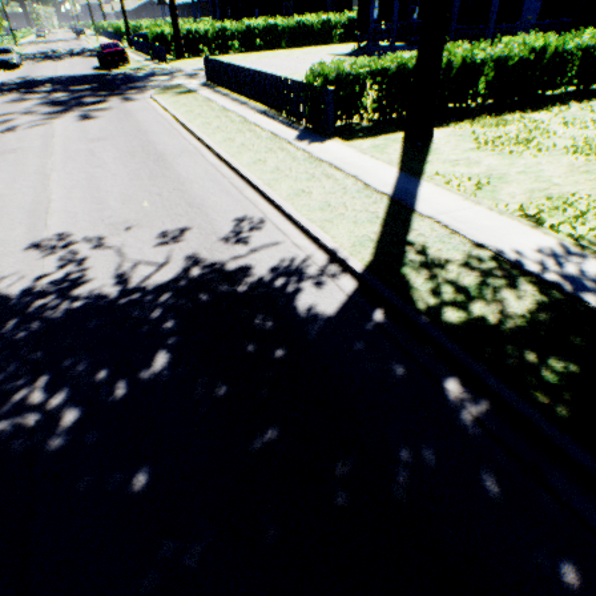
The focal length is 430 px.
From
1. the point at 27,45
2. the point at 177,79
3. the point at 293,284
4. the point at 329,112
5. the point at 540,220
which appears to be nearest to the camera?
the point at 293,284

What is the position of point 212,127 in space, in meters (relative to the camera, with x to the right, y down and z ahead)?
(-2.97, -5.78, 14.96)

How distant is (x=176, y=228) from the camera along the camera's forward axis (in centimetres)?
817

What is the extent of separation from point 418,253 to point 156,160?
8574mm

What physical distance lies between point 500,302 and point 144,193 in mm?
7877

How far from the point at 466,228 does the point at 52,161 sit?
37.7 ft

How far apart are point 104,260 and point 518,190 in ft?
26.9

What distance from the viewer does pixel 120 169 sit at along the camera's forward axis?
1153 centimetres

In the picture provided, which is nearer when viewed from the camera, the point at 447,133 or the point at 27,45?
the point at 447,133

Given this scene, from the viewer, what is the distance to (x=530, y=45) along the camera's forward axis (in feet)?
51.3

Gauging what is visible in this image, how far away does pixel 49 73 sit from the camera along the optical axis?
3382cm

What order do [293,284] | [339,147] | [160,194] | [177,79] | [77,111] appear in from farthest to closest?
[177,79], [77,111], [339,147], [160,194], [293,284]

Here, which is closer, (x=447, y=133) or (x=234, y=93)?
(x=447, y=133)

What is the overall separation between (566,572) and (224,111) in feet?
58.1

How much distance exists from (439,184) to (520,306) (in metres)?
4.60

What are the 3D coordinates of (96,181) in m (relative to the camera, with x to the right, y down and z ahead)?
(-5.07, -2.88, 10.72)

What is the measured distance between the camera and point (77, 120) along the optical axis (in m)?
17.5

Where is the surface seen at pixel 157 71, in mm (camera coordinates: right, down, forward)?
(-9964, -15844, 31004)

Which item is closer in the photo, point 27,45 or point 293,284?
point 293,284

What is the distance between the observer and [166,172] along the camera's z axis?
11.2 metres

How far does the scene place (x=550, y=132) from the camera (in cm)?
1297

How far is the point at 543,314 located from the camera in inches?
210

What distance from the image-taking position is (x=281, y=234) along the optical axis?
25.6 ft
